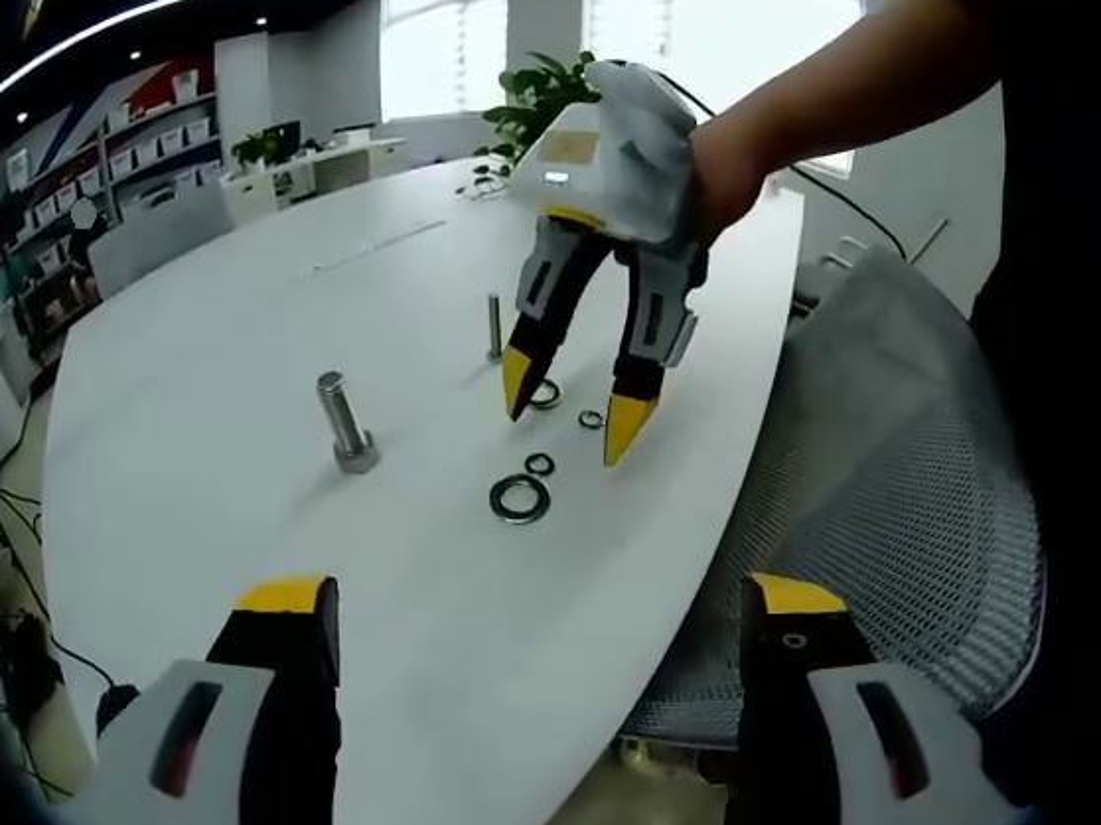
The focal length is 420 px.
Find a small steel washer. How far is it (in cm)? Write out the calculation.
Position in the image: (508, 482)
Opposite edges: (490, 498), (549, 498)
Apparent span = 549 - 490 = 59 px
Physical span ≈ 3.6 cm
Depth = focal length × physical span / apparent span = 420 × 3.6 / 59 = 25.6 cm
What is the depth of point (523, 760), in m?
0.13
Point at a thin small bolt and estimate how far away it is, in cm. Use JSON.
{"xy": [494, 302], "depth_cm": 32.7}
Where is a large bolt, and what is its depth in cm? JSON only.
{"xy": [354, 443], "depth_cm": 25.0}
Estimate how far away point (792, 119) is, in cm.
16.1
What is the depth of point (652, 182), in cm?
14.7
